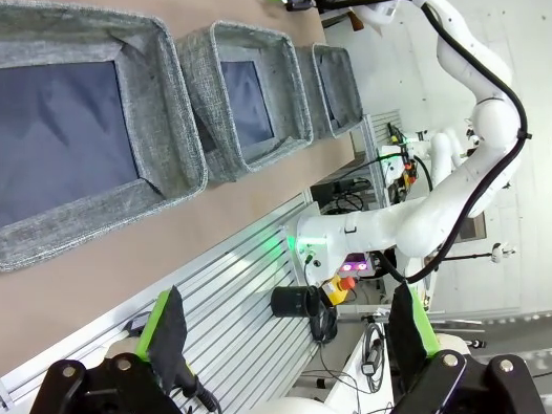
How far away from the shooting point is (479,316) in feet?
12.430

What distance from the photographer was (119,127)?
0.429 metres

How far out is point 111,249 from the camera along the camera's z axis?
408 millimetres

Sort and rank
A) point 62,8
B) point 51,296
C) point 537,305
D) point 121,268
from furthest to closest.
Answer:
point 537,305, point 121,268, point 51,296, point 62,8

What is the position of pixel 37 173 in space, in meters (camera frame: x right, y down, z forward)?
(-0.240, -0.033, 0.331)

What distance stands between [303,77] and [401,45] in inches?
119.13

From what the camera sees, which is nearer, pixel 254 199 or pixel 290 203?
pixel 254 199

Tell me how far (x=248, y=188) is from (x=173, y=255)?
0.211m

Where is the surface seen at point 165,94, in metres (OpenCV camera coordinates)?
(-0.136, -0.138, 0.444)

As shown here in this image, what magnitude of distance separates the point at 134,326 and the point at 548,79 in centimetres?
370.7

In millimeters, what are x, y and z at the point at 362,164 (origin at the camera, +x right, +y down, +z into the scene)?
(493, -243, 2126)

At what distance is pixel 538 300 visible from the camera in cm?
338.6

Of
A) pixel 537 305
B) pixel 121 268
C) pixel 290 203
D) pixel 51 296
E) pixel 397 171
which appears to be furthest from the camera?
pixel 537 305

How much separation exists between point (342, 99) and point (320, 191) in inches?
53.05

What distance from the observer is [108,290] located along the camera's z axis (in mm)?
396

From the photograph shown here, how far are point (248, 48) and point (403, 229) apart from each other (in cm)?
55.2

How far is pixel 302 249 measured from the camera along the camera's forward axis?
1.040 meters

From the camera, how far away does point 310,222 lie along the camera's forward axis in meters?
1.073

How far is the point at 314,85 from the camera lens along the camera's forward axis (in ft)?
2.591

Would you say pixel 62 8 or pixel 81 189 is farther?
pixel 81 189

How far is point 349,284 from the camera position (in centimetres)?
114.0

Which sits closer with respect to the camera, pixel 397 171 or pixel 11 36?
pixel 11 36

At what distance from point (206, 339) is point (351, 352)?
65.5 centimetres
